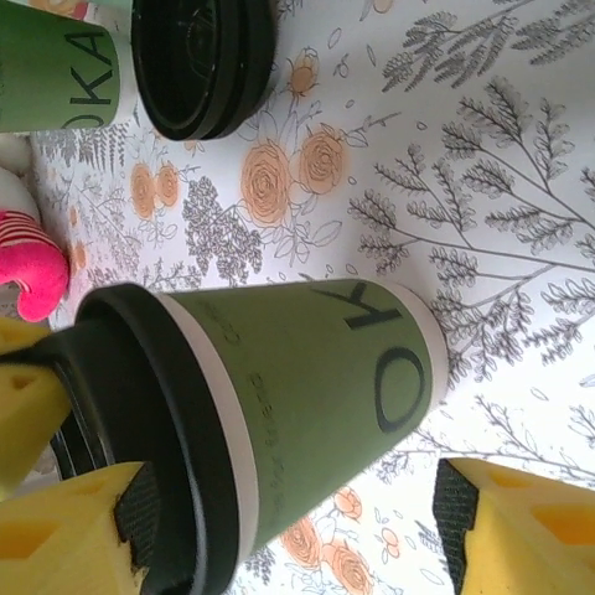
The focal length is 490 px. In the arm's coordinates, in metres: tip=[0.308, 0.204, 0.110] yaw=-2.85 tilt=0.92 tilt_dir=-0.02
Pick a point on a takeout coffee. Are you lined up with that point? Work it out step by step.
Takeout coffee: at (312, 372)
Spot straight below the gripper: (533, 367)
Gap right in the picture ≈ -0.026 m
Gap up in the picture ≈ 0.009 m
Picture right, in the arm's axes = (cos(yaw), sin(yaw)) = (cos(-2.85), sin(-2.85)) = (-0.958, -0.287)
Picture up, in the arm's axes = (-sin(yaw), cos(yaw)) = (0.287, -0.958)
Move = gap right × picture right + gap up × picture up = -0.026 × (-0.958, -0.287) + 0.009 × (0.287, -0.958) = (0.027, -0.001) m
New position = tip + move = (0.308, 0.204) + (0.027, -0.001) = (0.335, 0.203) m
Length of the move = √(0.027² + (-0.001)²) = 0.027 m
Lined up (within 0.02 m)? 0.027 ≥ 0.02, so no
